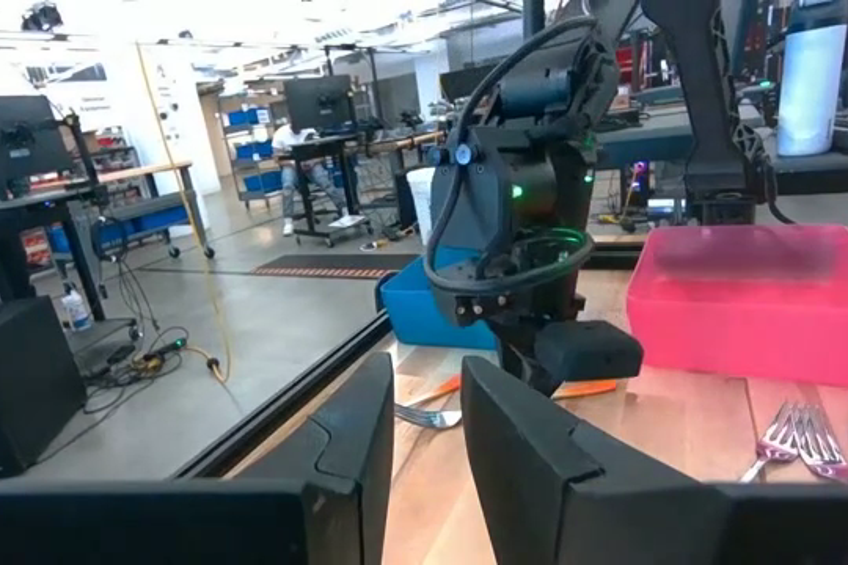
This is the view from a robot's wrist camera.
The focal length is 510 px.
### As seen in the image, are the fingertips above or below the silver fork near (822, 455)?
above

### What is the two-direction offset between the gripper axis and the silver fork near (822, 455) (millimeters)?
275 to the right; 159 down

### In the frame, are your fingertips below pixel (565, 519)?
no

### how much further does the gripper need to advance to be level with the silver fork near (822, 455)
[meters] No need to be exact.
0.17

